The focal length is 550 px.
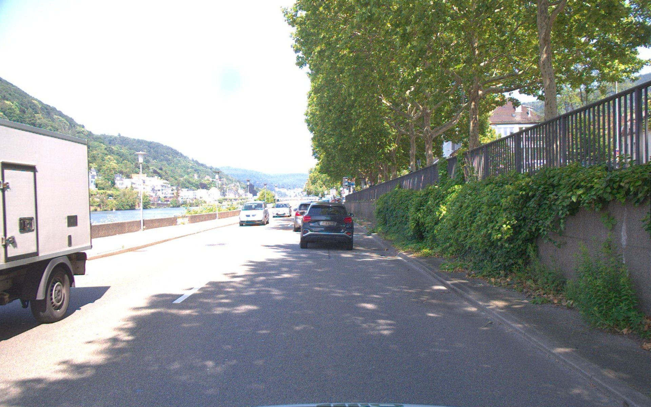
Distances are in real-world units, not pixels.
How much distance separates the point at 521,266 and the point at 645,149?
344cm

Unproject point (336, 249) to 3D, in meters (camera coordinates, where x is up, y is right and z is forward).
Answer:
(-1.59, 0.21, 18.61)

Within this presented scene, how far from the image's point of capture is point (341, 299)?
8.90 metres

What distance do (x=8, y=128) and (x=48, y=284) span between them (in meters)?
2.81

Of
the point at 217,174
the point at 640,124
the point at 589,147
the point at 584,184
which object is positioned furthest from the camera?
the point at 217,174

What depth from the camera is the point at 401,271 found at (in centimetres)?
1250

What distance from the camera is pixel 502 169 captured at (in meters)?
11.4

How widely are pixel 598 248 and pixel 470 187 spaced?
5010 millimetres

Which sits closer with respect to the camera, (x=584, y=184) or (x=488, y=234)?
(x=584, y=184)

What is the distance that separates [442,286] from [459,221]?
2.19 metres

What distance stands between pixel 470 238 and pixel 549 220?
327cm

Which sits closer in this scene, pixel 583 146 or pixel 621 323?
pixel 621 323

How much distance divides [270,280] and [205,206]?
44.4 metres

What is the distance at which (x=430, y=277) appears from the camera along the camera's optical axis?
11324 mm

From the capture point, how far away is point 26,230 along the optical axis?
635 centimetres

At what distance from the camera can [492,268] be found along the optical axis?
973cm

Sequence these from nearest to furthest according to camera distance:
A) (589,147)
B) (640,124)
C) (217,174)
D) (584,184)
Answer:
(640,124) < (584,184) < (589,147) < (217,174)

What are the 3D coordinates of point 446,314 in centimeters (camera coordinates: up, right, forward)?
(-151, 160, 758)

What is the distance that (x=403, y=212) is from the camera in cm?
2002

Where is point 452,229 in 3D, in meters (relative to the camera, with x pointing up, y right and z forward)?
(-0.66, 2.89, 12.99)

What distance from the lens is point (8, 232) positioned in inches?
238

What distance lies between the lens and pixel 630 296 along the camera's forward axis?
19.3 ft
